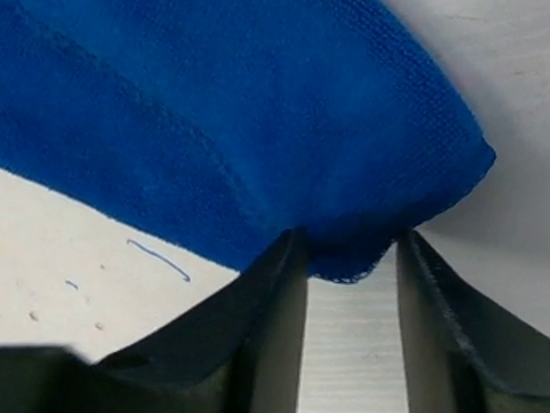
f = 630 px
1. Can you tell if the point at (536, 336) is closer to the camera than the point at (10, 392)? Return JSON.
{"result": false}
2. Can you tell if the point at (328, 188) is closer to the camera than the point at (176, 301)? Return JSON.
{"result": true}
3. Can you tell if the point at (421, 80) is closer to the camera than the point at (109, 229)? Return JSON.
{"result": true}
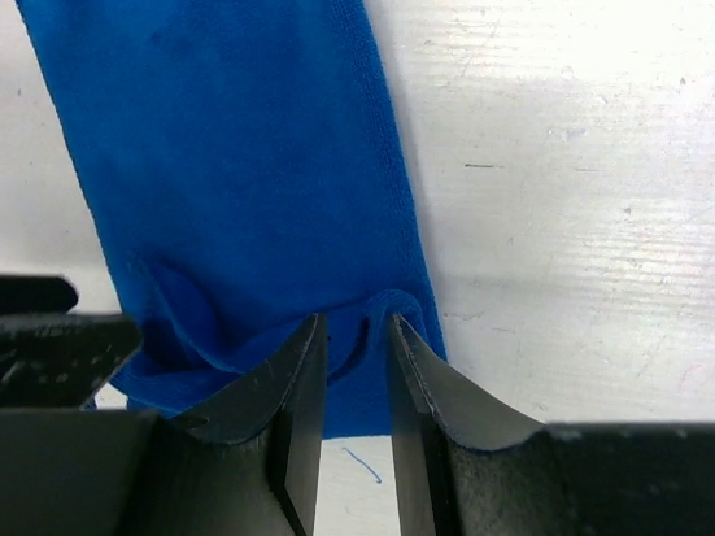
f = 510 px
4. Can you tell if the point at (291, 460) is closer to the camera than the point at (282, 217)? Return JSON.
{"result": true}
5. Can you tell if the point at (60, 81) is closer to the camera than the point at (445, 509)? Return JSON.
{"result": false}
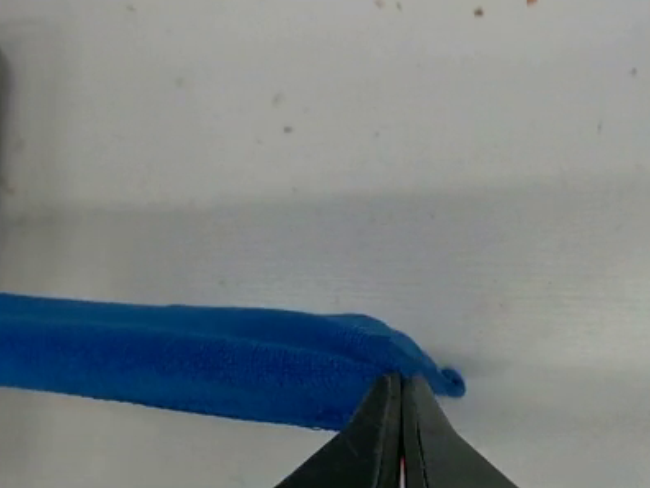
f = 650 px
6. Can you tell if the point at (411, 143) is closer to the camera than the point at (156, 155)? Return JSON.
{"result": true}
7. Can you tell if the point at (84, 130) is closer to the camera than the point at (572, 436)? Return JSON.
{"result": false}
